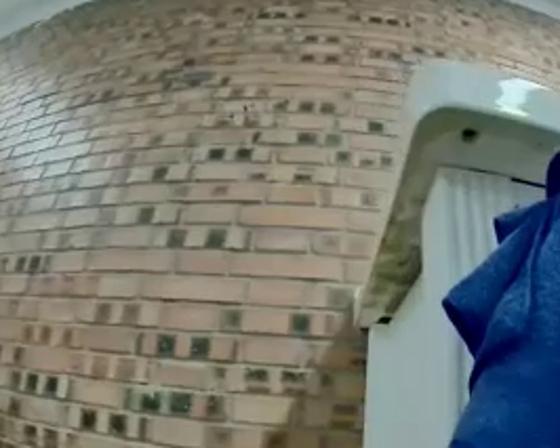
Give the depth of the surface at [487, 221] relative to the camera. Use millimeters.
Maybe 169 mm.

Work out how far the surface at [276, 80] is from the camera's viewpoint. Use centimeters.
Around 100.9 cm.

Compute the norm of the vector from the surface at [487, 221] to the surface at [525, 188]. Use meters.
Straight line: 0.047 m.

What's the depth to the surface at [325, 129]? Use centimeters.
Looks like 87.4 cm.

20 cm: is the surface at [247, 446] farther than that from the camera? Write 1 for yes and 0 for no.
1

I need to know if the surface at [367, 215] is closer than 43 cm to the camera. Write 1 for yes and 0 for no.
0

